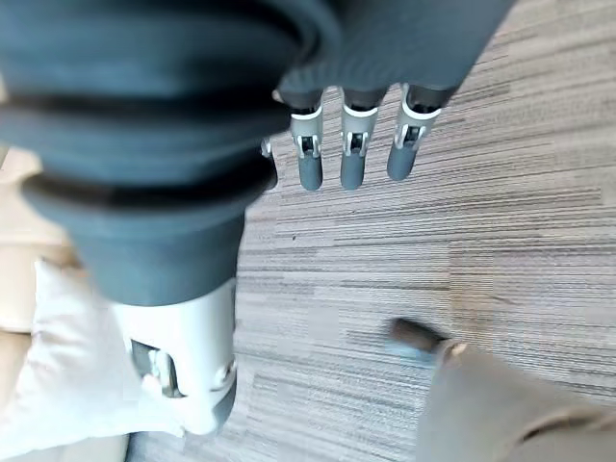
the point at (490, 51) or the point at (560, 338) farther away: the point at (490, 51)
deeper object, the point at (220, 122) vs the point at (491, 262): the point at (491, 262)
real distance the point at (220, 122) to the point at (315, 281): 66.3 centimeters
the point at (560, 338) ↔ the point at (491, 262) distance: 15.4 centimeters
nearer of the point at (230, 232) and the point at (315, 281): the point at (230, 232)
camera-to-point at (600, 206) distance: 48.9 centimeters
